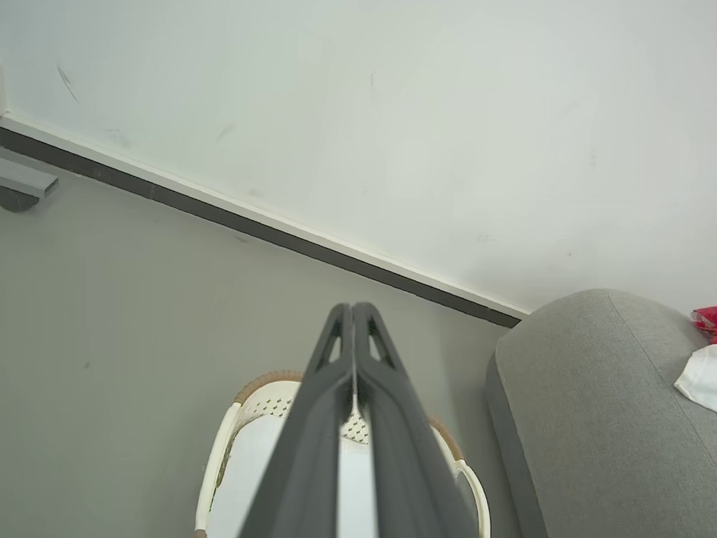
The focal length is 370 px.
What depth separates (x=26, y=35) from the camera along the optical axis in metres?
0.552

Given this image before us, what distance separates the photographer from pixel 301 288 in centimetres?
75.9

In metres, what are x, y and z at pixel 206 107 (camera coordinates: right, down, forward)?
(-0.263, -0.282, 0.631)

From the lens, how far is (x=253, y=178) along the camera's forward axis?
71.8cm

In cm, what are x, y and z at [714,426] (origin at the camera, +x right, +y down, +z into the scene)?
(41.8, 18.4, 41.2)

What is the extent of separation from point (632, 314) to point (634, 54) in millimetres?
411

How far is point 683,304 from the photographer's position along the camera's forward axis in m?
0.942

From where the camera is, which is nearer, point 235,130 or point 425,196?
point 235,130

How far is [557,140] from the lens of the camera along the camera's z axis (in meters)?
0.672

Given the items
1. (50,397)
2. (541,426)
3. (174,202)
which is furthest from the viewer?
(174,202)

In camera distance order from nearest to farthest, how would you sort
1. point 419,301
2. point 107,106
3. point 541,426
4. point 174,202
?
point 541,426
point 107,106
point 174,202
point 419,301

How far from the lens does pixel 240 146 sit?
67.8 centimetres

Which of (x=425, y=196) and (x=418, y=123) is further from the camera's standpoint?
(x=425, y=196)

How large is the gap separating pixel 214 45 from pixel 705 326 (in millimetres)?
889

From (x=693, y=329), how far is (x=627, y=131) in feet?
1.169

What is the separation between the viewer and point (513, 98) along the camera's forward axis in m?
0.627

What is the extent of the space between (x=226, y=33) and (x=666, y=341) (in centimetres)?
79.2

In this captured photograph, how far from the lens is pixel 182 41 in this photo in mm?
568

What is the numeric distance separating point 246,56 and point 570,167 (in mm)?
613

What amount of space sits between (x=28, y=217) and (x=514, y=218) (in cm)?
91.3

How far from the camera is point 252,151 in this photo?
684 mm

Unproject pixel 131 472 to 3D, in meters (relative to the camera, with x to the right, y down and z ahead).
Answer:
(-0.274, 0.246, 0.412)

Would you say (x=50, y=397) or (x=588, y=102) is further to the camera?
(x=588, y=102)
